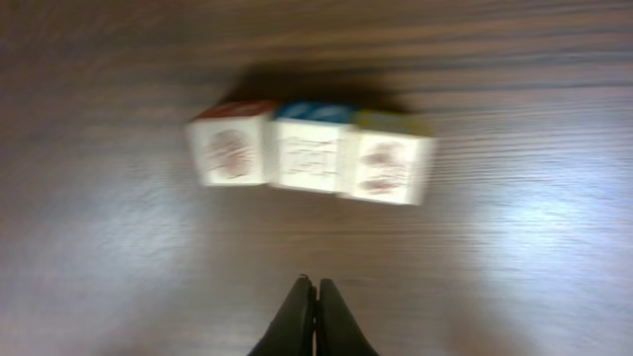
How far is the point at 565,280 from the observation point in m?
0.179

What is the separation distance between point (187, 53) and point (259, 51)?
0.117ft

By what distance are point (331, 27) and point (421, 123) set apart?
2.33 inches

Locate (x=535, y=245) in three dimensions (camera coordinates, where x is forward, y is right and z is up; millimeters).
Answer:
(172, 120, -37)

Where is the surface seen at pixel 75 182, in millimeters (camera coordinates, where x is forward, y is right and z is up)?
(197, -148, -3)

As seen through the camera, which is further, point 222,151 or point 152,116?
point 152,116

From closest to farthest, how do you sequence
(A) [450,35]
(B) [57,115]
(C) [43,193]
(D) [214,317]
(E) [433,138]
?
(A) [450,35] < (E) [433,138] < (B) [57,115] < (C) [43,193] < (D) [214,317]

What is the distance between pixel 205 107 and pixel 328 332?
13.3 cm

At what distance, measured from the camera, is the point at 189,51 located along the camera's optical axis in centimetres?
15.1

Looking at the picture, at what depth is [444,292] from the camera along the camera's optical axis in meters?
0.195

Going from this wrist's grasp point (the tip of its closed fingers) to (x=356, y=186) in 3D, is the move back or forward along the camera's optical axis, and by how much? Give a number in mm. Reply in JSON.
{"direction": "forward", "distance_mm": 42}

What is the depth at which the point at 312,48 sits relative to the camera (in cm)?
14.3

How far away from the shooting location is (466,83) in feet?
0.461

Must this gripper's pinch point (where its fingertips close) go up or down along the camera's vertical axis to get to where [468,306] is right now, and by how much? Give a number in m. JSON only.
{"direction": "down", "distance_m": 0.045}

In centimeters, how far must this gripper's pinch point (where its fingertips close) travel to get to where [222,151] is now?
7.5

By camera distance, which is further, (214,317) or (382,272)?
(214,317)

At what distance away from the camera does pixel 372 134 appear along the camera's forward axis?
0.125m

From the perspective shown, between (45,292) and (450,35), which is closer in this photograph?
(450,35)

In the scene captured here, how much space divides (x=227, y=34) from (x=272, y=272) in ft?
0.467

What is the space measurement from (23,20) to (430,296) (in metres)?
0.266

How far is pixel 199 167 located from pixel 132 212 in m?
0.062

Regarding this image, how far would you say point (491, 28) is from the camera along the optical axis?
130 mm

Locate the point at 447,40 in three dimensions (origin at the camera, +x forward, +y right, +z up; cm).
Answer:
(13.4, 5.6, 5.7)

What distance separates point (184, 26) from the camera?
146 mm

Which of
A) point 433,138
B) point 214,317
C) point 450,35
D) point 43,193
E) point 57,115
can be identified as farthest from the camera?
point 214,317

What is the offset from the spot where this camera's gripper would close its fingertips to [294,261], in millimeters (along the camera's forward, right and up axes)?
(106, -12, -18)

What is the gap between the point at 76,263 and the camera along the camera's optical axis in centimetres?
23.2
